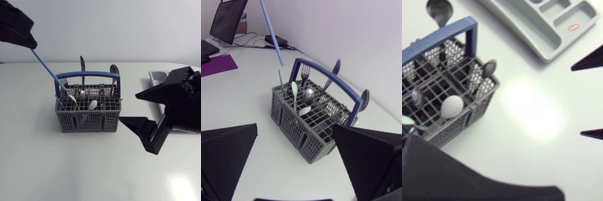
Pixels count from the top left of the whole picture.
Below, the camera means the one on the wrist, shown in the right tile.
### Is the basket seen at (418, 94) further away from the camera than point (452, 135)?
No

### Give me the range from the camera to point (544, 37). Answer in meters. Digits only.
0.633

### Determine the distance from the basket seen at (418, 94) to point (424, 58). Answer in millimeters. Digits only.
90

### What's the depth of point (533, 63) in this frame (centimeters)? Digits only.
59.5

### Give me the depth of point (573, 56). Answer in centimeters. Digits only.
63.4

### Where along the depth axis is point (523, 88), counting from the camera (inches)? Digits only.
22.0

